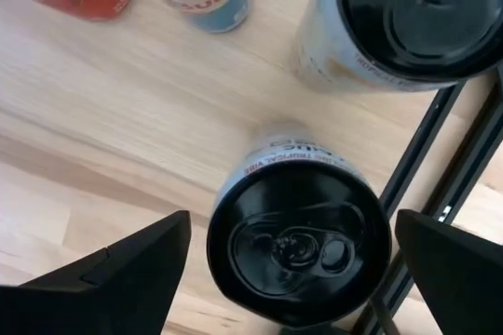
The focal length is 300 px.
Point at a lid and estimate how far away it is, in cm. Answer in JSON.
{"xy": [299, 238], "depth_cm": 10.2}
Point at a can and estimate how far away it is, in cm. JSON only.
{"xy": [216, 15], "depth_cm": 17.0}
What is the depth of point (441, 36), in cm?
7.8
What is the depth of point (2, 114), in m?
0.283
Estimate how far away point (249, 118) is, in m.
0.236
